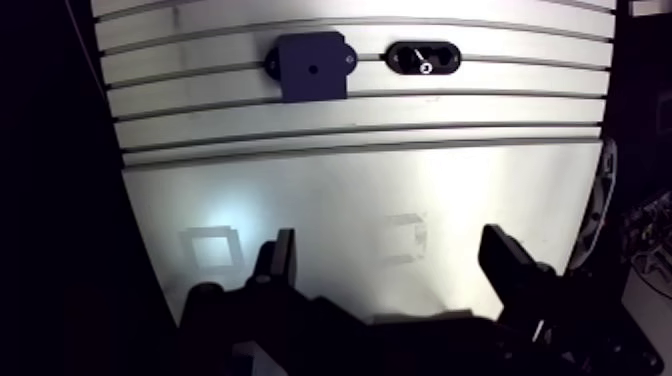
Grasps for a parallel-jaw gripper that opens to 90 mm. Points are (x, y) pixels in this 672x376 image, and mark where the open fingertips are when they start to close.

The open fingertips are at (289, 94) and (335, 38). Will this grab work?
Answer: No

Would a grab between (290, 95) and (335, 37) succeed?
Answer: No

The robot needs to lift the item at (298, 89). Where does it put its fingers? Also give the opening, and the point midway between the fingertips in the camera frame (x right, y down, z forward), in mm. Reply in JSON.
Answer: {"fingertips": [[274, 69], [349, 64]], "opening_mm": 90, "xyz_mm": [-11, -149, 441]}

